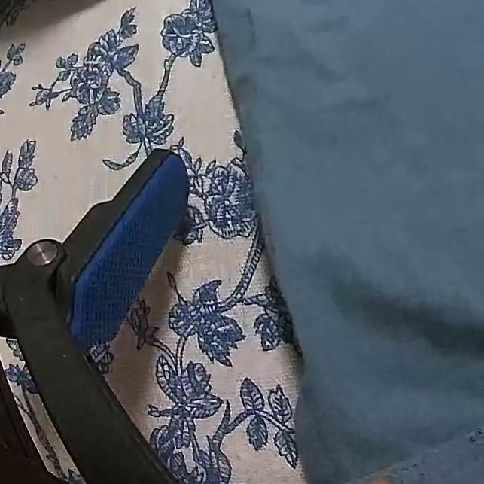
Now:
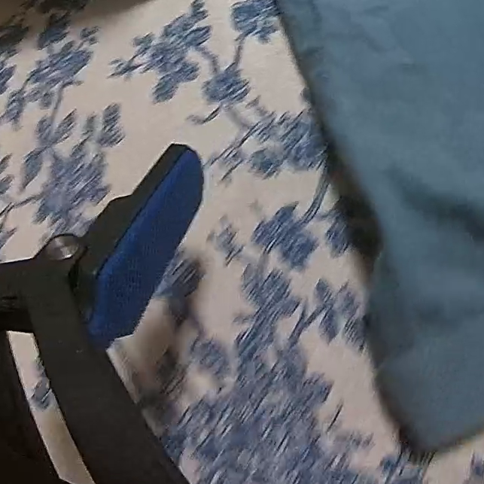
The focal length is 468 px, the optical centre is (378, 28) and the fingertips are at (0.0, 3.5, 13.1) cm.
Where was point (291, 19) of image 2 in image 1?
[224, 37]
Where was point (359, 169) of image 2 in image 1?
[289, 246]
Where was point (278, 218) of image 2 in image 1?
[199, 297]
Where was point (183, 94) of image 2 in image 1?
[102, 131]
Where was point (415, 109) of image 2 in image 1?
[368, 159]
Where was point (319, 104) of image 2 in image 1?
[249, 151]
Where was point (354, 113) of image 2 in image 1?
[288, 165]
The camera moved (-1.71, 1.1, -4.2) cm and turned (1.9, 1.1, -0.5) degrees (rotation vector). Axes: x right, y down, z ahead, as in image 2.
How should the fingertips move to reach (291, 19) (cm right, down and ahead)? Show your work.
Match in image 1: (224, 37)
Lens distortion: small
With the camera's turn undone = (224, 37) rotated by (-1.9, -1.1, 0.5) degrees = (214, 51)
Shift in x = 214 − 291 = -77 px
Pixels from centre = 214 − 378 = -164 px
Depth = (focal length × move right − pixels from centre × move ahead) ÷ shift = (468 × (-1.71) − (-164) × (-4.2)) ÷ (-77) = (-800.28 − 688.8) ÷ (-77) = -1489.08 ÷ (-77) = 19.3 cm
Right of the camera = (x − centre x) × depth ÷ focal length = (291 − 378) × 19.3 ÷ 468 = -3.6 cm
Down from the camera = (y − centre y) × depth ÷ focal length = (19 − 28) × 19.3 ÷ 468 = -0.4 cm
Offset = (right, down, depth) − fingertips = (-3.6, -0.4, 19.3) − (0.0, 3.5, 13.1) = (-3.6, -3.9, 6.2) cm
If I closed now, would that point be between the fingertips? no
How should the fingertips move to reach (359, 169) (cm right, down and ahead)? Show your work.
Match in image 1: (289, 246)
Lens distortion: too large to triangulate
Depth ≈ 13.9 cm
Right of the camera = (x − centre x) × depth ÷ focal length = (359 − 378) × 13.9 ÷ 468 = -0.6 cm
Down from the camera = (y − centre y) × depth ÷ focal length = (169 − 28) × 13.9 ÷ 468 = 4.2 cm
Offset = (right, down, depth) − fingertips = (-0.6, 4.2, 13.9) − (0.0, 3.5, 13.1) = (-0.6, 0.7, 0.8) cm
If I closed now, would that point be between the fingertips? maybe
